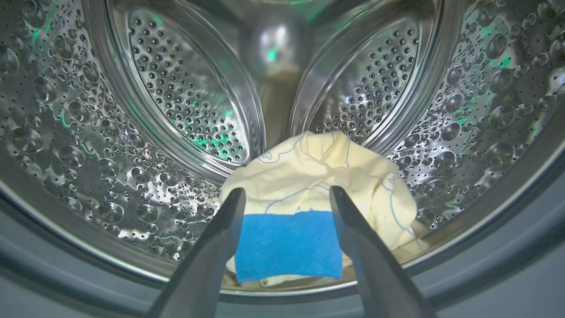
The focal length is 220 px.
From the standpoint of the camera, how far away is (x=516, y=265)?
85 mm

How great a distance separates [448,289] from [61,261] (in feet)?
0.62

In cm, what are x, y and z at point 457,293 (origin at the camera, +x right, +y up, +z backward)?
(8.0, -5.7, -9.5)

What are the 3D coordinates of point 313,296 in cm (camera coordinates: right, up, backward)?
(1.7, -7.3, -12.3)

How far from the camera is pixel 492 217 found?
97mm

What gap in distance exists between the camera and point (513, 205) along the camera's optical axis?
9.3cm

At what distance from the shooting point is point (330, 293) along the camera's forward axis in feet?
0.40

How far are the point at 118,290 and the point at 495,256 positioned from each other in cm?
18.2

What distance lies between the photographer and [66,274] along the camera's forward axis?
9.9cm

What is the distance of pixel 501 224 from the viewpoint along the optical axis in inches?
3.69

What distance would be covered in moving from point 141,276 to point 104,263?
0.066 ft

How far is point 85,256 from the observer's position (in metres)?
0.11

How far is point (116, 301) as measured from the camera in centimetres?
10.3

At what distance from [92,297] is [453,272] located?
17.5 cm

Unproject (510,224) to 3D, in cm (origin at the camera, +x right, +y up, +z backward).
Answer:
(10.1, -2.4, -9.1)

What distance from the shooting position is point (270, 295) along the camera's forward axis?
124 mm
